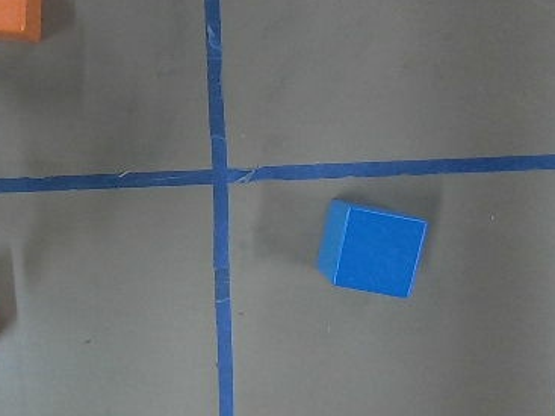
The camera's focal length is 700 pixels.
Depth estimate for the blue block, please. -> 42.3 cm.
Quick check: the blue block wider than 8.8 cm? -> No.
